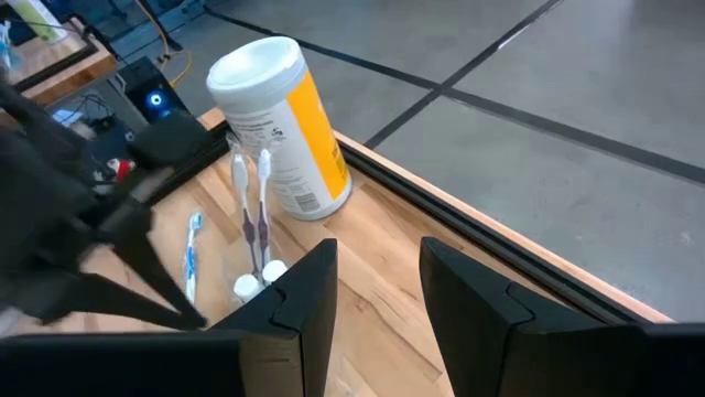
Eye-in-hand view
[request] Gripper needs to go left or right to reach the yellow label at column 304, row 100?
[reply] left
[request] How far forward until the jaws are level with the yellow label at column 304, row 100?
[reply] ~11.6 inches
